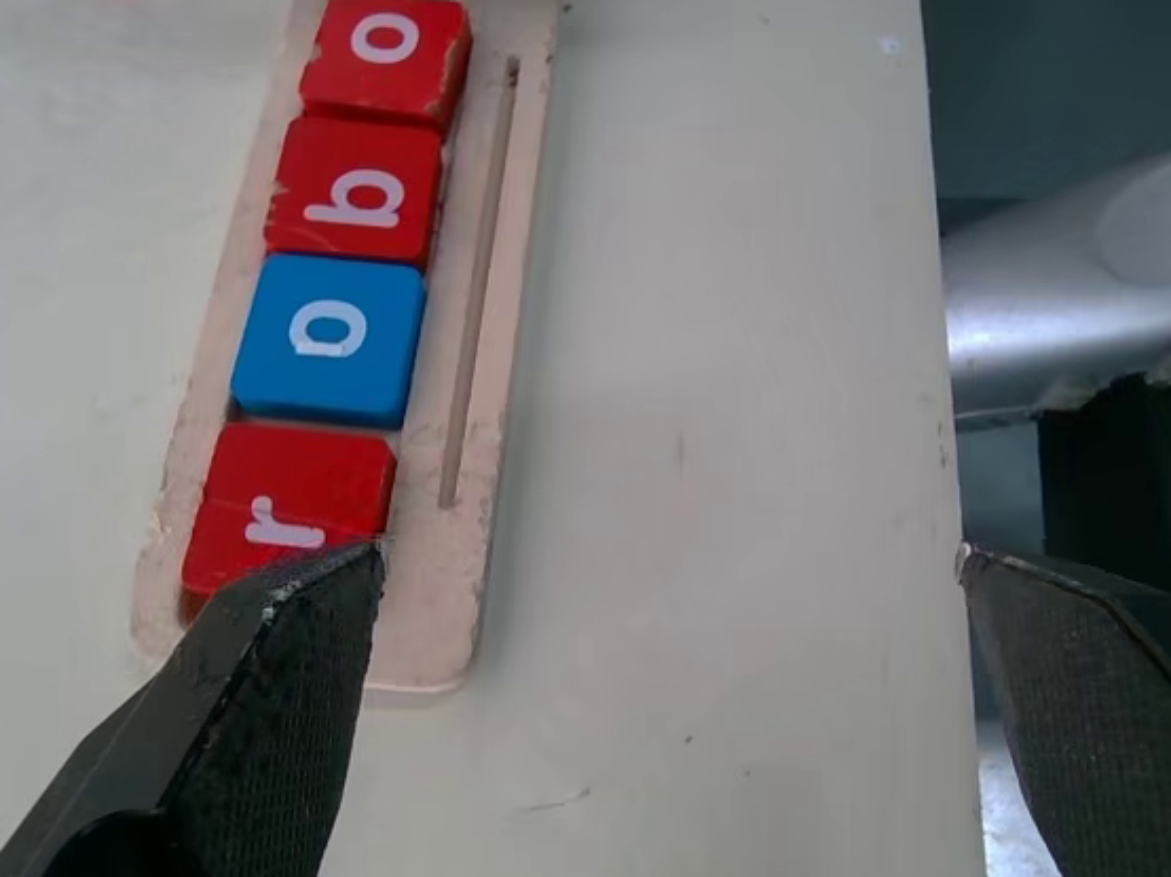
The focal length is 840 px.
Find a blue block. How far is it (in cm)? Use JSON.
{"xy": [332, 326], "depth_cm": 15.4}
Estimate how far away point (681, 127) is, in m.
0.18
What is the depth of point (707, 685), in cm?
14.5
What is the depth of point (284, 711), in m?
0.07
